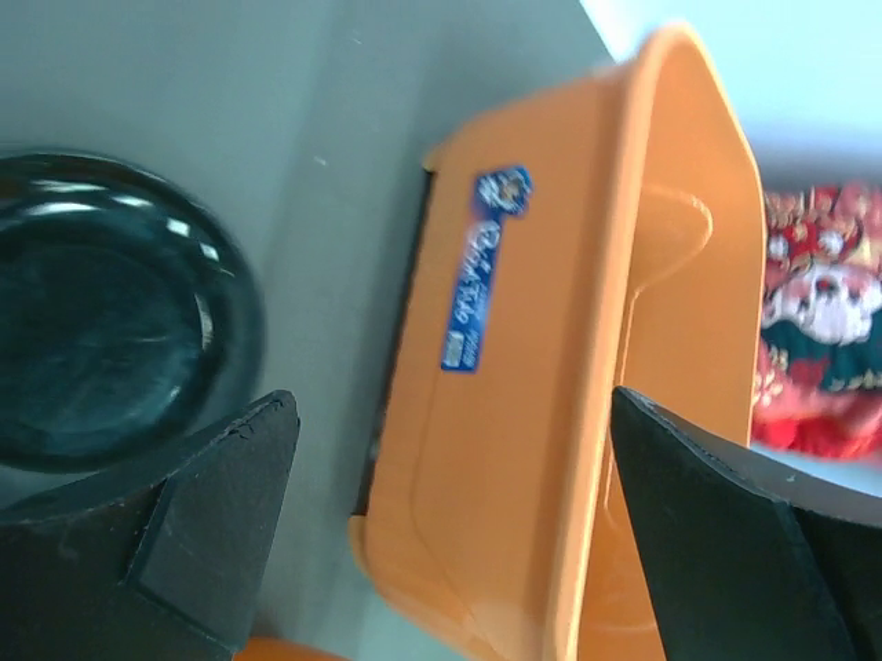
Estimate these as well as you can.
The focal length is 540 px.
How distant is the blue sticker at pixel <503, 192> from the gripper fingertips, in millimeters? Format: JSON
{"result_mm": 180}
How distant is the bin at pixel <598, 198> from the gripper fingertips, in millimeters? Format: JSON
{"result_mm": 146}
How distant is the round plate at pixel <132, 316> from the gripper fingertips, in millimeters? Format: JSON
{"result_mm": 163}
